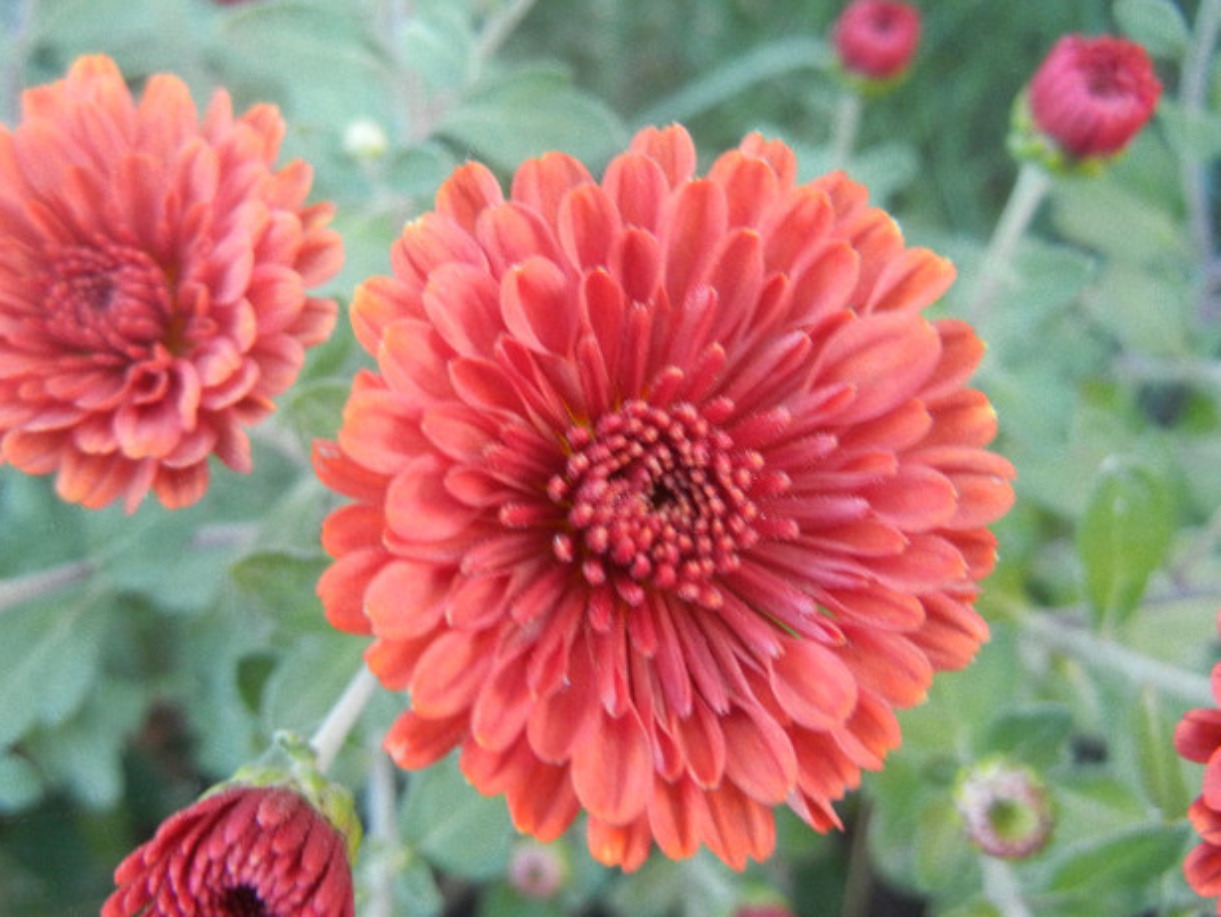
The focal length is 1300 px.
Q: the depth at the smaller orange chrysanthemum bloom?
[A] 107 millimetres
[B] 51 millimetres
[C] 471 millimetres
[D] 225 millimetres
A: A
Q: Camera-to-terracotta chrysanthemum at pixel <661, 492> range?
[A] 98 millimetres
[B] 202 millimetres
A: A
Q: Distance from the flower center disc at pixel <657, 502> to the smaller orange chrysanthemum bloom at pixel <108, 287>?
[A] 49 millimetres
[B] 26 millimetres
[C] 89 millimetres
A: A
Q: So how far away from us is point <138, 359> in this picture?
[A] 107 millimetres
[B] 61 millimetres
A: A
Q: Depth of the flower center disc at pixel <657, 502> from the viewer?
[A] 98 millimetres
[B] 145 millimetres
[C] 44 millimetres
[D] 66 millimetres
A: A
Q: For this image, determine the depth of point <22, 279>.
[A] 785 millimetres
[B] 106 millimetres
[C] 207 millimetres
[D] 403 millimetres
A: B
